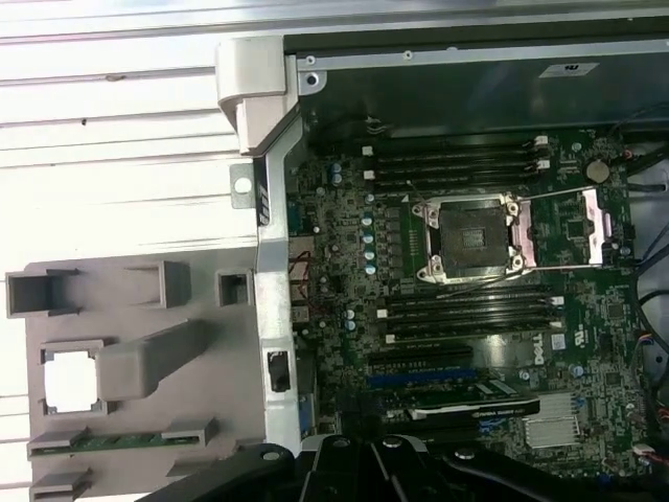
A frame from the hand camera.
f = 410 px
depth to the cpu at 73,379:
344 mm
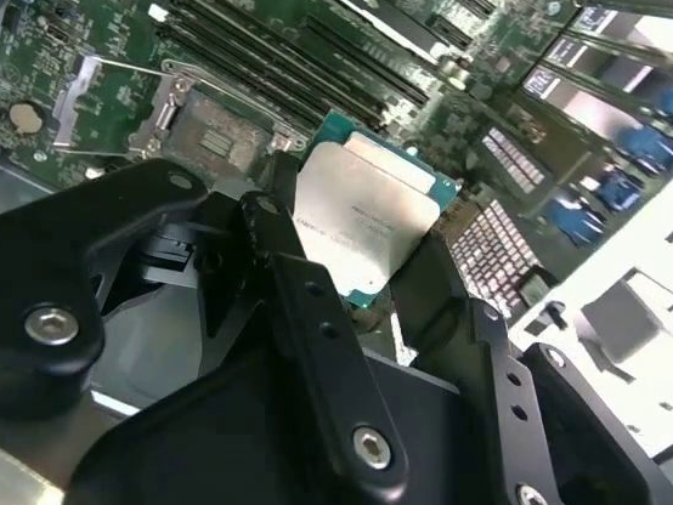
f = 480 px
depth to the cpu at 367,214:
141 mm
